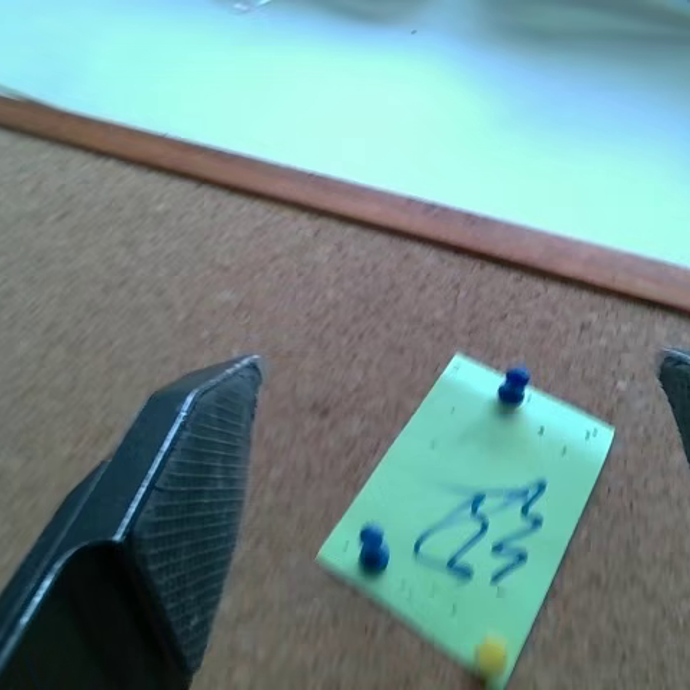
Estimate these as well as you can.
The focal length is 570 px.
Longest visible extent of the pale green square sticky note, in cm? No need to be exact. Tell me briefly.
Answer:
Taking its longest dimension, the pale green square sticky note measures about 8cm.
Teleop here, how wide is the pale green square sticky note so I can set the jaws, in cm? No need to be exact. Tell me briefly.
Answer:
The true width of the pale green square sticky note is 5cm.
